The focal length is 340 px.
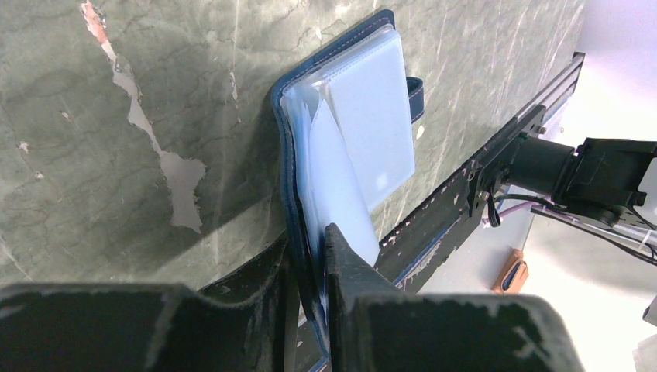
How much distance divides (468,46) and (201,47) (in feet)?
0.705

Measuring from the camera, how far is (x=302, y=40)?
0.480ft

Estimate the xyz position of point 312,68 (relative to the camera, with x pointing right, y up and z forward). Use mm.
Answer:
(-7, 55, 155)

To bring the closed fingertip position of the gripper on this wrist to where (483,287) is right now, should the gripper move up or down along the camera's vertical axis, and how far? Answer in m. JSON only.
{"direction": "down", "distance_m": 0.178}

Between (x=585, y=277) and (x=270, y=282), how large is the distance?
1.015 meters

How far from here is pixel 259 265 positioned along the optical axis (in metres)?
0.094

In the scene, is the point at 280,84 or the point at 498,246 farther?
the point at 498,246

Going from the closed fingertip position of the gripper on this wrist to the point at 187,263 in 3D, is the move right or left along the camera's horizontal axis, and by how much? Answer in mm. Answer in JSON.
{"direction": "left", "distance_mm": 55}

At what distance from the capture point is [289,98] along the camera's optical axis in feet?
0.465

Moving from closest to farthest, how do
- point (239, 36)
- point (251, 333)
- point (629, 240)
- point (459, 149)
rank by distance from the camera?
1. point (251, 333)
2. point (239, 36)
3. point (459, 149)
4. point (629, 240)

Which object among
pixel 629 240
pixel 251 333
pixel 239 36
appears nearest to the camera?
pixel 251 333

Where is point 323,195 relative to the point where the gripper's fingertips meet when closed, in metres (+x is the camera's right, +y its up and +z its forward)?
(0.004, 0.014, -0.007)

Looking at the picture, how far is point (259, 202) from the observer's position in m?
0.163

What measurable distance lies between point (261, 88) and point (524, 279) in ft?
2.565

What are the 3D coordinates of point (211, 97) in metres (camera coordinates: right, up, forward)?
(-0.044, 0.035, 0.127)

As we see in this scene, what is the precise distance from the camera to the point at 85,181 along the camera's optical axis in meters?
0.107

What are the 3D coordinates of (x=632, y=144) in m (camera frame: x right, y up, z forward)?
(0.293, 0.042, 0.317)

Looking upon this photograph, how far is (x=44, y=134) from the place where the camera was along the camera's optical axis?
95 millimetres

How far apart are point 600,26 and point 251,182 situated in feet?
2.109

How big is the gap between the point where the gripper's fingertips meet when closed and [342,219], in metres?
0.018

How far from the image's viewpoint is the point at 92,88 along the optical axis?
0.326ft

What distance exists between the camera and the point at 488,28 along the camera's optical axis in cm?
26.9

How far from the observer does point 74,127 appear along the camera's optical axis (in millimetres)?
100

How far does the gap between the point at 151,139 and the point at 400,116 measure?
0.430ft

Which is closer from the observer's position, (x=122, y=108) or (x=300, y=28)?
(x=122, y=108)

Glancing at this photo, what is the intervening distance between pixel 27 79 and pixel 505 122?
416 millimetres

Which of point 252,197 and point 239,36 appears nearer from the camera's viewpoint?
point 239,36
